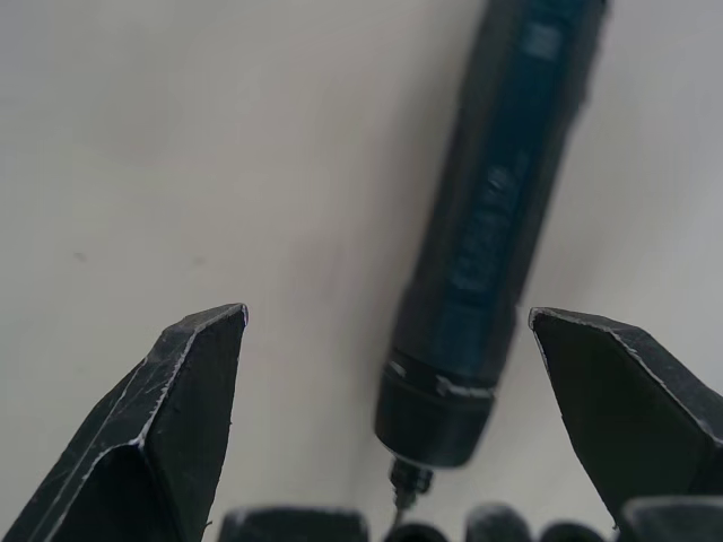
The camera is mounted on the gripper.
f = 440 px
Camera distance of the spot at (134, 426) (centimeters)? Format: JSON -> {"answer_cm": 5.9}
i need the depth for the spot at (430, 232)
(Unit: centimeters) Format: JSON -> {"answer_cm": 13.0}
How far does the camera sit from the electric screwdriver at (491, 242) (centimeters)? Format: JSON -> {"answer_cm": 12.2}
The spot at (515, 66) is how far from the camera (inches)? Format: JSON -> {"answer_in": 4.7}
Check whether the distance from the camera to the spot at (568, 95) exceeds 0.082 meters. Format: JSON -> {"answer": true}
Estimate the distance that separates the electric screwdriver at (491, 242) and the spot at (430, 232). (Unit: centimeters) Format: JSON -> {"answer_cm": 1.8}
